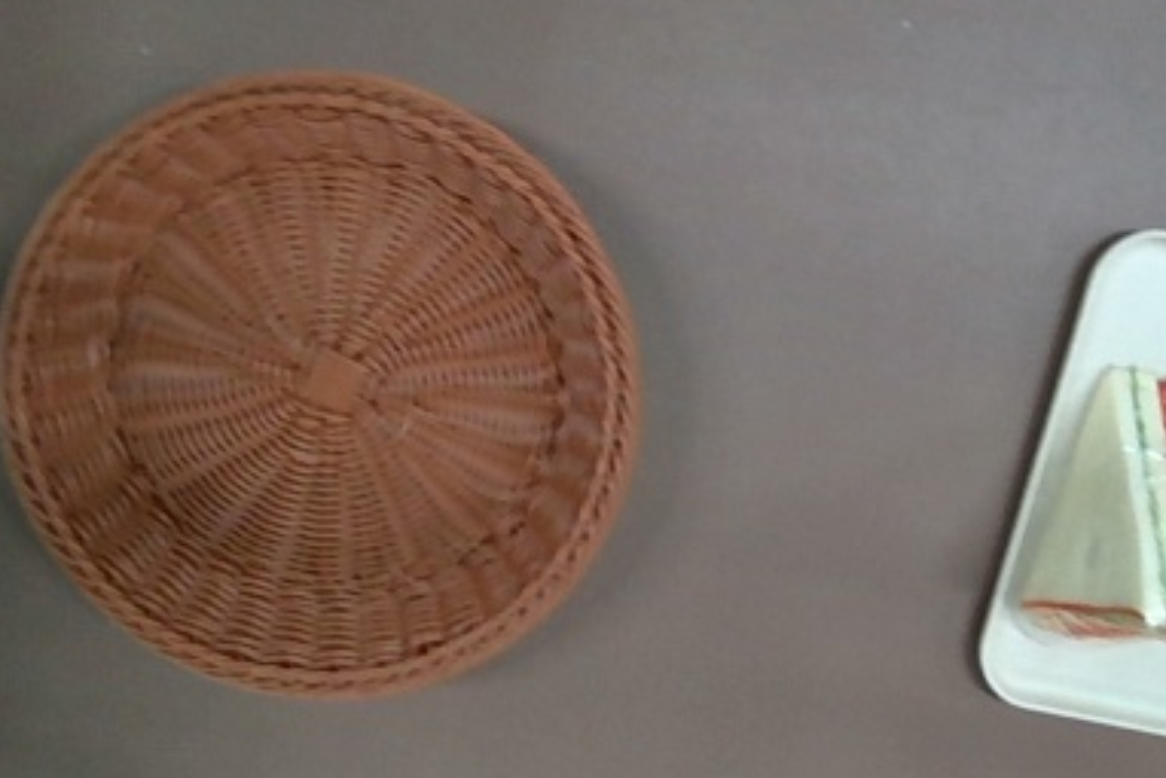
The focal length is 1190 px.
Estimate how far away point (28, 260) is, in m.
0.523
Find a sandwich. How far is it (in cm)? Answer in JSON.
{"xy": [1137, 507], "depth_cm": 56.2}
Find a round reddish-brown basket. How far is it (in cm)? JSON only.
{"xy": [315, 422], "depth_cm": 58.4}
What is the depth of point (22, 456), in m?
0.539
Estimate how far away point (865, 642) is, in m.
0.642
